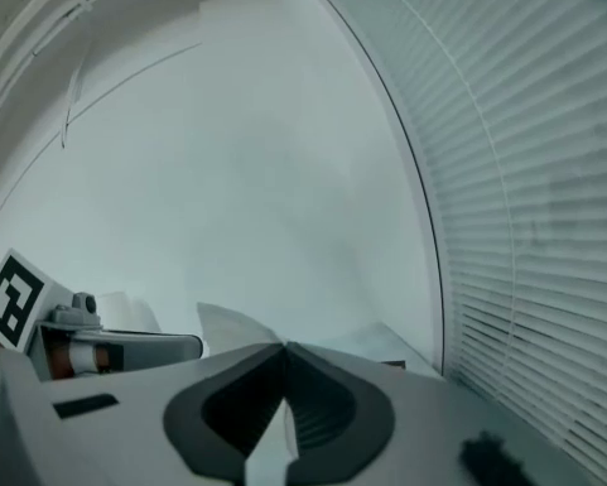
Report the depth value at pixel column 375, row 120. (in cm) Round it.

42

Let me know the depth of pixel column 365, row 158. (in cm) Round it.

52

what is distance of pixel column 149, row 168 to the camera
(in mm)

575

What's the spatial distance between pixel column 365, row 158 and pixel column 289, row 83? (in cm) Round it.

45

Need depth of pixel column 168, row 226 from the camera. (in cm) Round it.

59

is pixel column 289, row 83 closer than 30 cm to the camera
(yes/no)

No

